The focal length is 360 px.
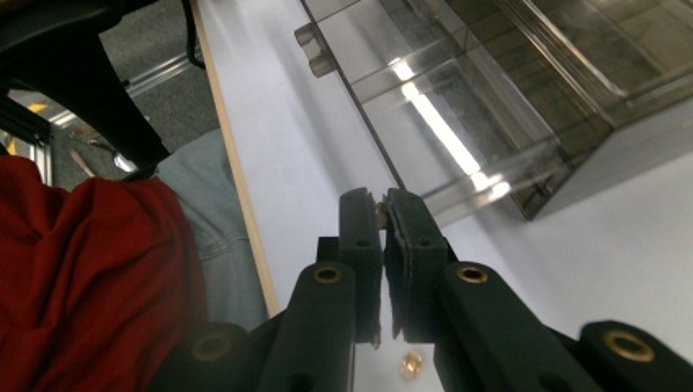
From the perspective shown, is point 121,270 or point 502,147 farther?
point 121,270

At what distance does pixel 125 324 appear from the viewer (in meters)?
0.298

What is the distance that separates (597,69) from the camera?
130 millimetres

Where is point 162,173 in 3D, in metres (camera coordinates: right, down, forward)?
(-0.216, -0.026, 0.418)

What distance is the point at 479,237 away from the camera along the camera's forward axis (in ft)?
0.714

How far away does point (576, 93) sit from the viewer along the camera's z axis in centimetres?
13.3

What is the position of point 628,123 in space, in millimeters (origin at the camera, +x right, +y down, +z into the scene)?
(97, -25, 121)

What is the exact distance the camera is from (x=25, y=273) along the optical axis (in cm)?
27.6

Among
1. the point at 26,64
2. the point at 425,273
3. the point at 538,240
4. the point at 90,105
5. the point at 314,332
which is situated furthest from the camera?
the point at 90,105

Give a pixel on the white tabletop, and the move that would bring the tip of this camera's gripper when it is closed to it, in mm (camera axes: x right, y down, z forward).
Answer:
(311,154), offset (-34, -37, 152)

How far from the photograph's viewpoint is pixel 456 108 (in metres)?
0.249

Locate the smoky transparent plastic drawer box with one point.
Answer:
(491, 90)

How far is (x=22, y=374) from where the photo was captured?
249 mm

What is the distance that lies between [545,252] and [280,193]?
0.175 meters

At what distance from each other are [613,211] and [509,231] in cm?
6.0

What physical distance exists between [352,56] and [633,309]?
9.90 inches

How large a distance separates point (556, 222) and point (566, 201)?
0.057 ft

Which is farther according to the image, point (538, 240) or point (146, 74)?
point (146, 74)

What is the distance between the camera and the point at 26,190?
314 millimetres
